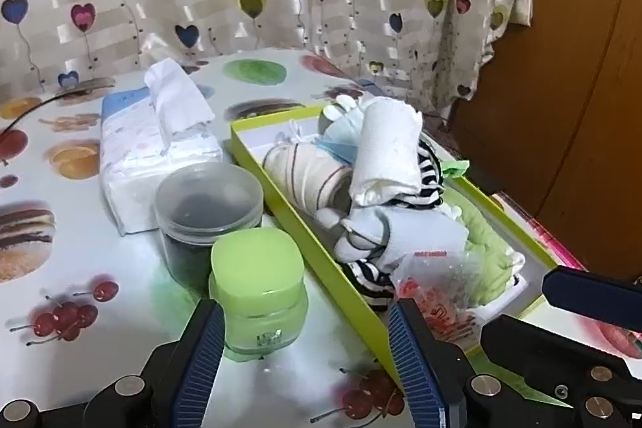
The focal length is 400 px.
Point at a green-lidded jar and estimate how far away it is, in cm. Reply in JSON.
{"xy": [257, 283], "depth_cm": 19.3}
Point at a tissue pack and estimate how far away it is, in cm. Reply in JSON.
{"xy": [155, 131], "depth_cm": 27.1}
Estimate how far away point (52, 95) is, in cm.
47.0
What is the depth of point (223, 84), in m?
0.507
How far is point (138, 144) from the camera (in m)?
0.263
